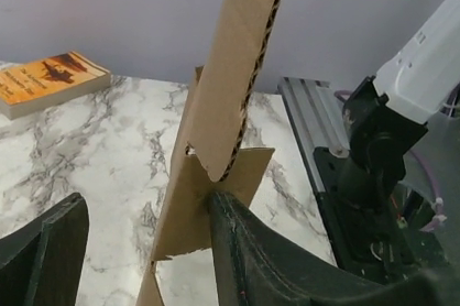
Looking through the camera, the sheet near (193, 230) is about 0.158 m away.
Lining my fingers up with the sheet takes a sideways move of 0.016 m right.
